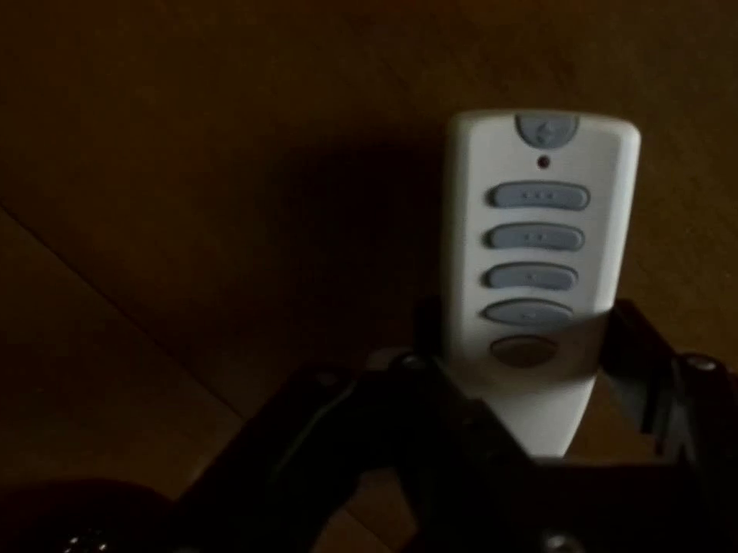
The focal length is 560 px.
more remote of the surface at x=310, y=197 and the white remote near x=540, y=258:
the surface at x=310, y=197
